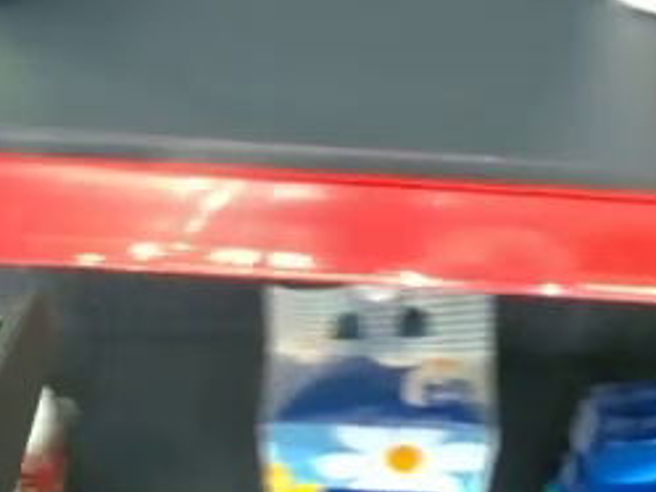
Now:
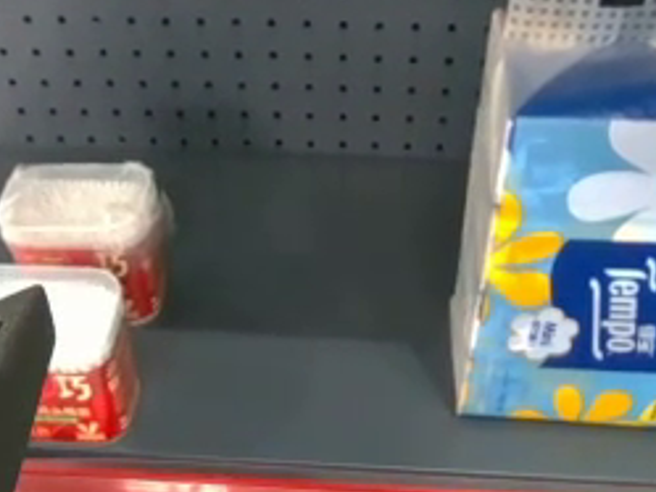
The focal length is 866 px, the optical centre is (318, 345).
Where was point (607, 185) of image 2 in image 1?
[342, 460]
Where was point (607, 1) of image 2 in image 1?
[336, 336]
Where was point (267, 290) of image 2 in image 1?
[149, 468]
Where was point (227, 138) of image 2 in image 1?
[130, 323]
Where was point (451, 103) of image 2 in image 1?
hidden
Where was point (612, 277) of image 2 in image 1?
out of view
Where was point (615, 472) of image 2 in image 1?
out of view
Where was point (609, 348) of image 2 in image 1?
out of view
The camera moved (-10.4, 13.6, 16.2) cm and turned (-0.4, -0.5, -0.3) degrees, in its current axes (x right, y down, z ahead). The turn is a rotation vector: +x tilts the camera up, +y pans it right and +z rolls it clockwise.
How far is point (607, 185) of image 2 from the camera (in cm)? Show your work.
In image 1: (342, 460)
Lens distortion: small
With the camera's turn undone = (342, 460) rotated by (0.4, 0.5, 0.3) degrees = (349, 454)
Parallax in y = 454 - 185 = 269 px
Pixels from centre = 454 - 345 = 109 px
Depth = (focal length * move down - pixels from centre * move ahead) / parallax = (866 * 13.6 - 109 * 16.2) / 269 = (11777.6 - 1765.8) / 269 = 10011.8 / 269 = 37.2 cm
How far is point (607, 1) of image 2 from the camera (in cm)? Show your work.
In image 1: (336, 336)
Lens distortion: small
With the camera's turn undone = (336, 336) rotated by (0.4, 0.5, 0.3) degrees = (344, 330)
Parallax in y = 330 - 1 = 329 px
Pixels from centre = 330 - 345 = -15 px
Depth = (focal length * move down - pixels from centre * move ahead) / parallax = (866 * 13.6 - (-15) * 16.2) / 329 = (11777.6 - (-243)) / 329 = 12020.6 / 329 = 36.5 cm
